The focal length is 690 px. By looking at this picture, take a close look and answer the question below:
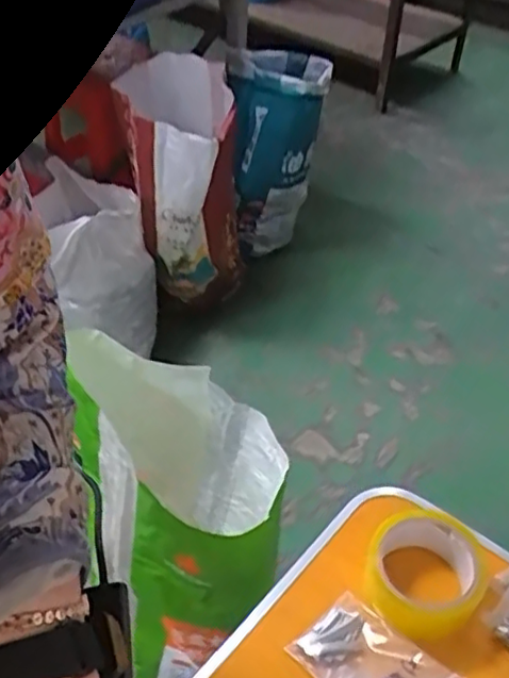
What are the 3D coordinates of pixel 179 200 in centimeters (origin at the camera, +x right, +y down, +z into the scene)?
(-16.1, -29.6, 151.0)

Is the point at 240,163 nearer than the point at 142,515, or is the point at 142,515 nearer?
the point at 142,515

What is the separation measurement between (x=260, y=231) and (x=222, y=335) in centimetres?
34.7

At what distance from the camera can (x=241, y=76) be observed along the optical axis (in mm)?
1780

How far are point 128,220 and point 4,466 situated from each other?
122.2 cm

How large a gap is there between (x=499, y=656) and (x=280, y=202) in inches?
58.99

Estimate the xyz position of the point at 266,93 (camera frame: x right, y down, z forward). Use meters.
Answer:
(0.029, -0.598, 1.736)

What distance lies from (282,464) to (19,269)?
52.6 cm

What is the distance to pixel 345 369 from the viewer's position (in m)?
1.717

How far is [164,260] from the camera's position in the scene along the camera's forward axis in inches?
64.48

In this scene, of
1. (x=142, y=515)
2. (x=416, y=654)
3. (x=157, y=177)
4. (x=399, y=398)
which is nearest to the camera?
(x=416, y=654)

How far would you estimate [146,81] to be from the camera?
5.111 feet

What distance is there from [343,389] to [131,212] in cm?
63.3

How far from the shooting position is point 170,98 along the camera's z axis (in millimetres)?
1630

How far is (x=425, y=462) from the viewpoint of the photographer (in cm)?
153.2

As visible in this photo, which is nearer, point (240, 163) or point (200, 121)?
point (200, 121)

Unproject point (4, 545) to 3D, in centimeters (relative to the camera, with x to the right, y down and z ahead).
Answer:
(-12.4, 10.2, 33.6)

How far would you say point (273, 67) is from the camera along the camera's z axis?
68.66 inches

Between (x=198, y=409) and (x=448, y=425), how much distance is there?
81.7cm

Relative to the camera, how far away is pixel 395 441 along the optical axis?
1.581 m

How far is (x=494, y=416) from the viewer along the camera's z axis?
151.7 cm

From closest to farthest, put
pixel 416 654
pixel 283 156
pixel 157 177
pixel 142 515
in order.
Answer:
pixel 416 654 < pixel 142 515 < pixel 157 177 < pixel 283 156

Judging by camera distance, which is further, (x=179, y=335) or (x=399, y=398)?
(x=179, y=335)
